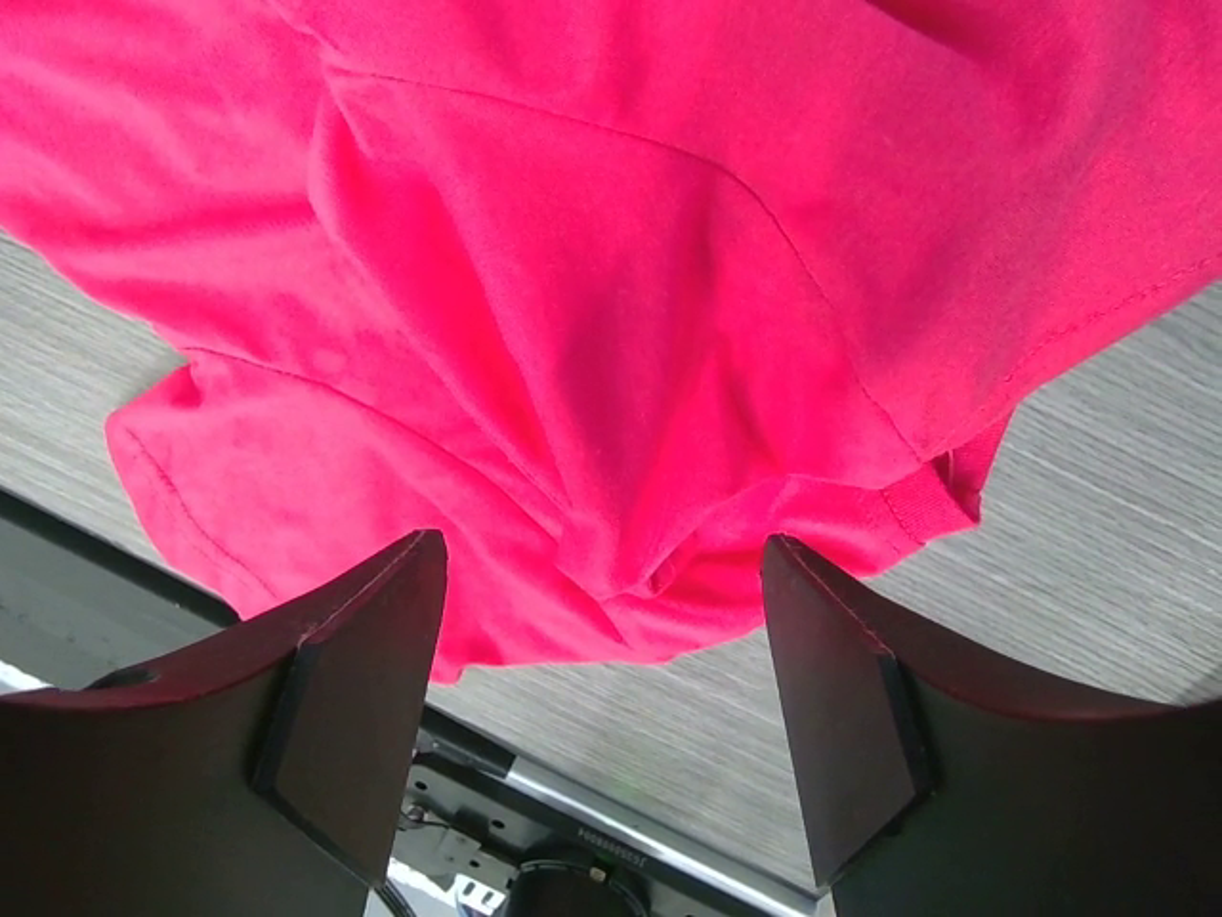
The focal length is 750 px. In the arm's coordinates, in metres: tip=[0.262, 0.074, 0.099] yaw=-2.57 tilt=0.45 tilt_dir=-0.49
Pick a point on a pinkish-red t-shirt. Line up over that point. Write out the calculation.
Pinkish-red t-shirt: pixel (608, 291)
Going straight down, the gripper lands at: (651, 431)
Error right in the image ≈ -0.013 m
Error up in the image ≈ 0.036 m
Image right, in the arm's axes = (cos(yaw), sin(yaw)) = (cos(-2.57), sin(-2.57)) = (-0.841, -0.541)
Image up, in the arm's axes = (-sin(yaw), cos(yaw)) = (0.541, -0.841)
Move = error right × image right + error up × image up = -0.013 × (-0.841, -0.541) + 0.036 × (0.541, -0.841) = (0.030, -0.023) m
Goal = tip + move = (0.262, 0.074) + (0.030, -0.023) = (0.292, 0.051) m
Distance to move = √(0.030² + (-0.023)²) = 0.038 m
Lined up already (within 0.02 m)? 0.038 ≥ 0.02, so no
